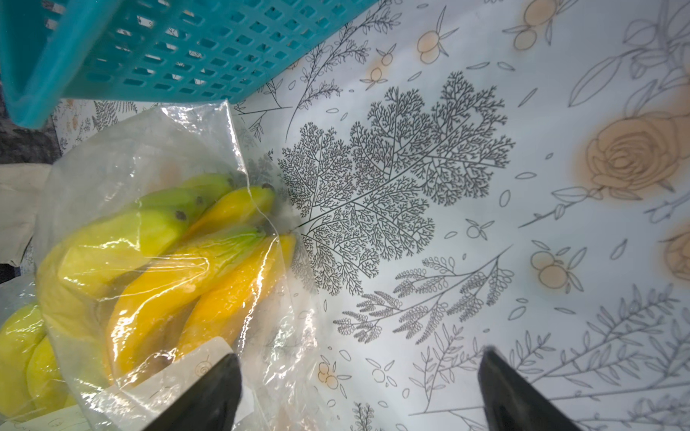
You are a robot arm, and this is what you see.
<question>Compare the depth of the surface at (346, 388) and the surface at (609, 415). Which is farther?</question>
<answer>the surface at (346, 388)</answer>
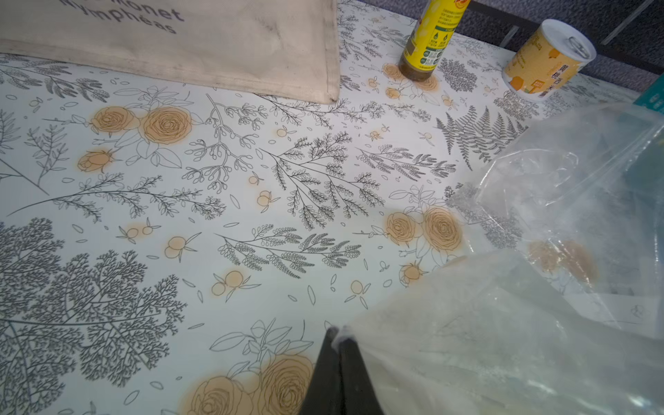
<question>Compare the depth of the surface at (396, 236) and the surface at (433, 17). Which is farther?</question>
<answer>the surface at (433, 17)</answer>
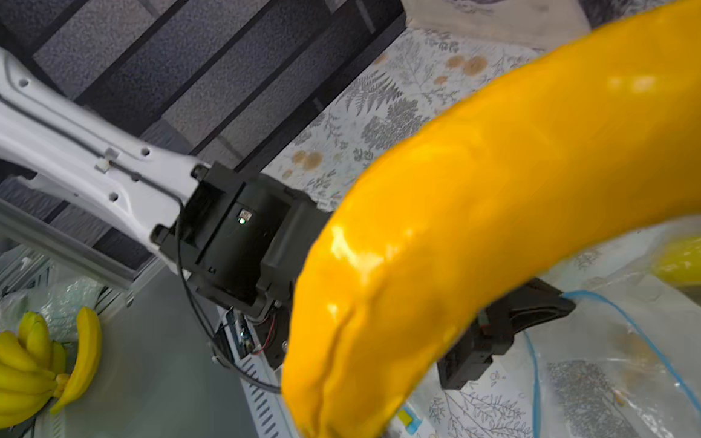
<question>Compare the depth of the surface at (157, 418) and the surface at (186, 192). Which is farther?</question>
<answer>the surface at (157, 418)</answer>
